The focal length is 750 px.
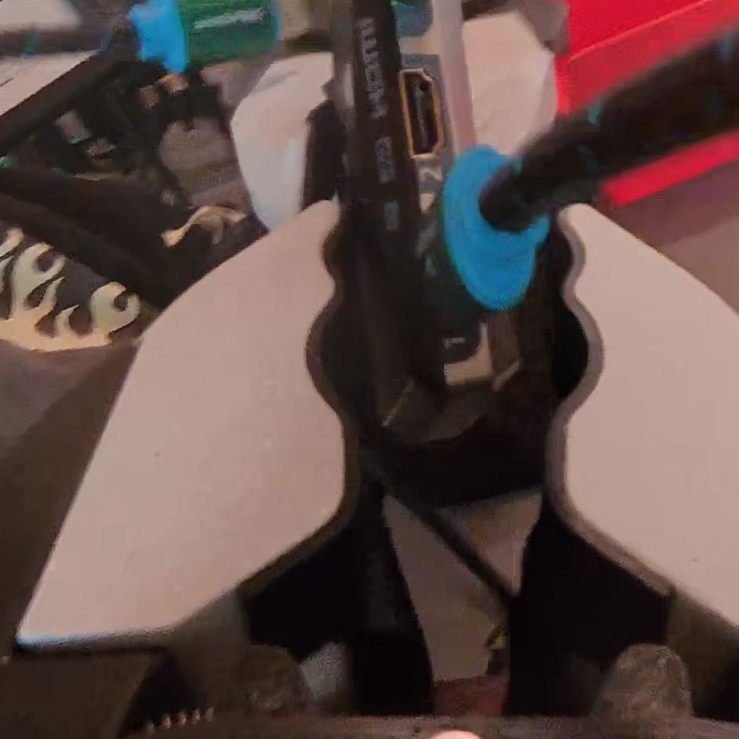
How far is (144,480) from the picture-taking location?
0.266 feet

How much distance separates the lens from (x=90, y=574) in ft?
0.24

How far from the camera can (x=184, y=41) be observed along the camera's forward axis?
0.552 ft

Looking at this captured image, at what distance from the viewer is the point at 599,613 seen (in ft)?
0.24

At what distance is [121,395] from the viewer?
0.09 m

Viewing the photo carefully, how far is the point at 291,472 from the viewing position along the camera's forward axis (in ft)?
0.26

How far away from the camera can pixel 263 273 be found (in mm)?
108

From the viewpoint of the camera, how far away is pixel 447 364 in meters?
0.12

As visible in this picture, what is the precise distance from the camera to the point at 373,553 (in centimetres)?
32.7
